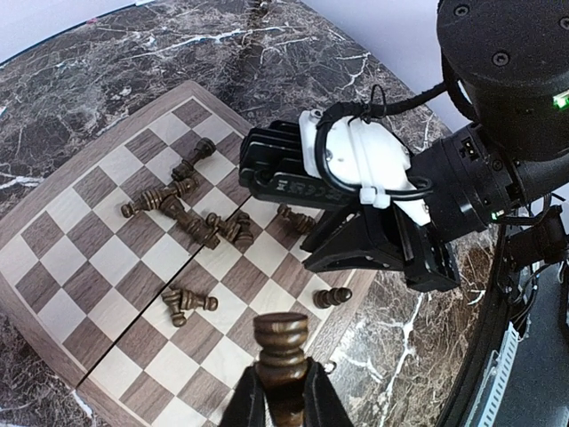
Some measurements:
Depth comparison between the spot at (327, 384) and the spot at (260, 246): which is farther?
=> The spot at (260, 246)
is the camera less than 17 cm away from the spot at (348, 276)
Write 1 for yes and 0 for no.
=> 0
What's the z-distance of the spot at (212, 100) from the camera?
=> Approximately 30.7 cm
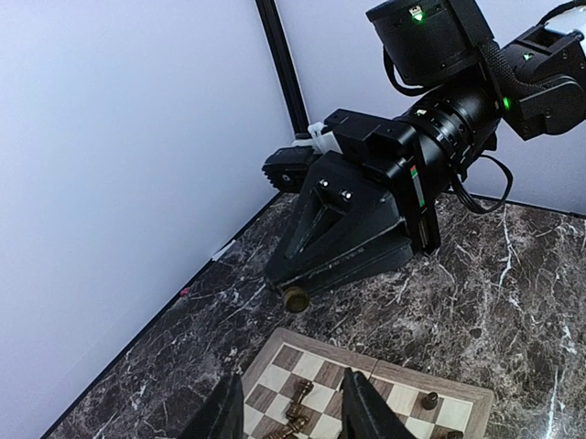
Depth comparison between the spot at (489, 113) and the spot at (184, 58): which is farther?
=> The spot at (184, 58)
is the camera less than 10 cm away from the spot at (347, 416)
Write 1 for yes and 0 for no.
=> 1
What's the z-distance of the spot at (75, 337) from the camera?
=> Approximately 41.0 cm
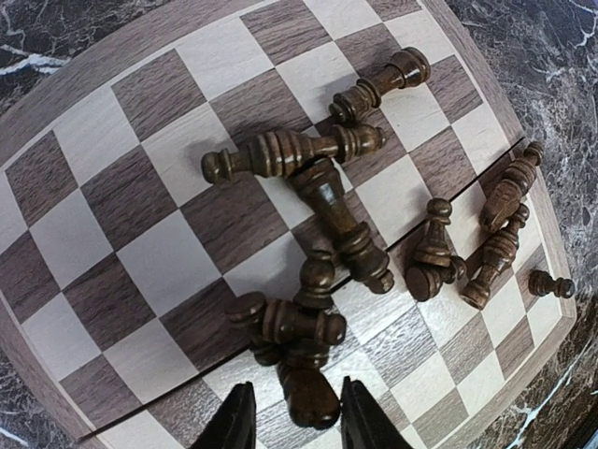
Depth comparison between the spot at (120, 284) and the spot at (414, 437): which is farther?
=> The spot at (414, 437)
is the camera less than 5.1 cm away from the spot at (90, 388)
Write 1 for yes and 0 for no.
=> 0
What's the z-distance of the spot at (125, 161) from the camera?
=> Approximately 11.0 cm
